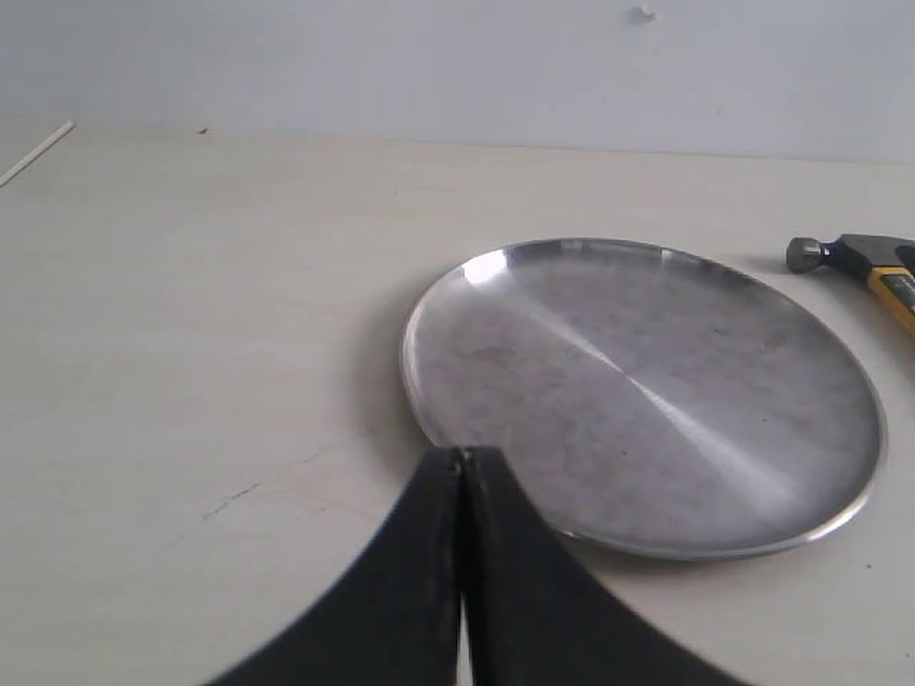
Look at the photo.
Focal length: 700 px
Left or right: which way must the jaws travel to line up with the hammer handle? Tell me briefly.
To bring the tool in line with the hammer handle, nudge it right.
distance from camera to the hammer handle? Tell me briefly.
The hammer handle is at a depth of 46.2 centimeters.
